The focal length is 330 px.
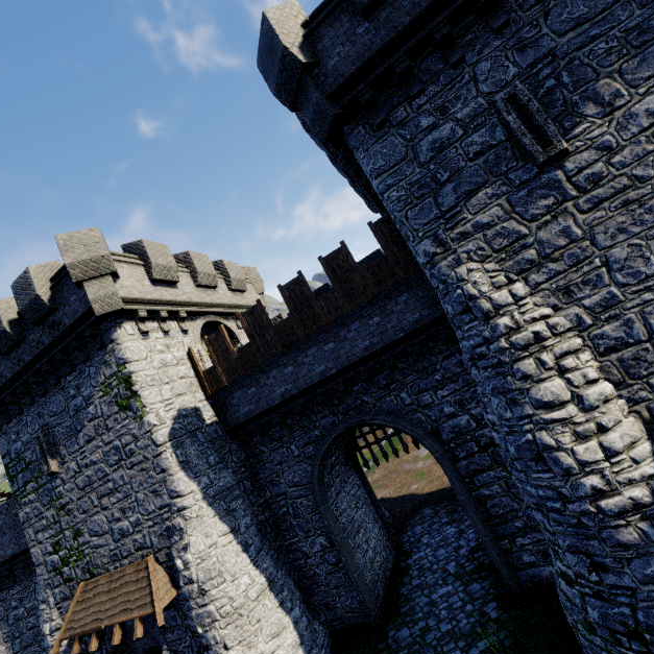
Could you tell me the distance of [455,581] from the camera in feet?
39.5

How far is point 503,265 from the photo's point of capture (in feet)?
24.1

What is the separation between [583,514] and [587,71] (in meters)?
8.74

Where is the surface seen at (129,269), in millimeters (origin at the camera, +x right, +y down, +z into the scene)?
(-7782, -2261, 13124)

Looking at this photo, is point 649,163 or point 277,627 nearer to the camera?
point 649,163

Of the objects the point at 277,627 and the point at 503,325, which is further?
the point at 277,627

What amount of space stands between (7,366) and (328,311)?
13.6 m

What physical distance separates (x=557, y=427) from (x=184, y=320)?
1377 cm

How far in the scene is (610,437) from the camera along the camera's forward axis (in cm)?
632

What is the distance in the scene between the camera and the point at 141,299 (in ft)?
42.1

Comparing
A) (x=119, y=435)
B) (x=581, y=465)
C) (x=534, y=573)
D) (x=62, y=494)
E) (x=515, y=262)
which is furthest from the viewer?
(x=62, y=494)

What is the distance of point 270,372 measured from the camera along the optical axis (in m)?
12.8

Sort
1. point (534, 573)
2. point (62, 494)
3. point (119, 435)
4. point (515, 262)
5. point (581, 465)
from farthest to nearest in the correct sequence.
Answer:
point (62, 494) > point (119, 435) > point (534, 573) > point (515, 262) > point (581, 465)

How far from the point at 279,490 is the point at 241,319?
7.00 metres

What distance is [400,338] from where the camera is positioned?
10935 millimetres

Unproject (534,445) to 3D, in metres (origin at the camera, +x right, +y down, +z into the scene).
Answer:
(4.20, 2.41, 6.78)

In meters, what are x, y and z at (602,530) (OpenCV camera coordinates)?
(5.13, 3.79, 6.26)

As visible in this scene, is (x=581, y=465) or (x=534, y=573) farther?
(x=534, y=573)

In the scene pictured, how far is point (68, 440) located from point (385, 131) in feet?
51.5

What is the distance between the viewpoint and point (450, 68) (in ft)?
25.1

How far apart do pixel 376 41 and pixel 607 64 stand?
4786mm

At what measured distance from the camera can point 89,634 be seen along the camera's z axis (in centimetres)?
1291

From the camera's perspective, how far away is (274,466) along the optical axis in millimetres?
13445
